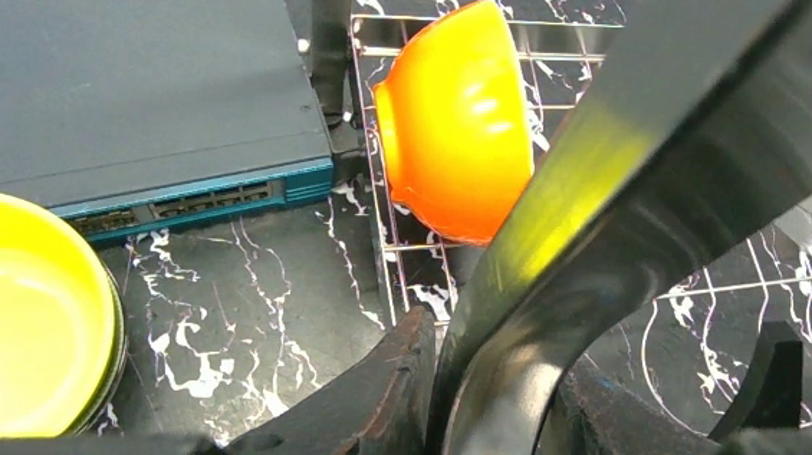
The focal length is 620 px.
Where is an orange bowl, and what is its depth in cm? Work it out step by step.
Pixel: (450, 94)
Edges: (439, 20), (468, 241)
Size in pixels = √((468 − 439)² + (241 − 20)²) = 223 px
Physical size ≈ 9.6 cm
Distance from the camera = focal length × physical size ÷ size in pixels = 620 × 9.6 ÷ 223 = 26.7 cm
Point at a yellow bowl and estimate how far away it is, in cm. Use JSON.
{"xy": [10, 342], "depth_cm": 25.6}
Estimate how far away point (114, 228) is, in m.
0.308
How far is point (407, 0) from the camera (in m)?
0.426
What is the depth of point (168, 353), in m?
0.308
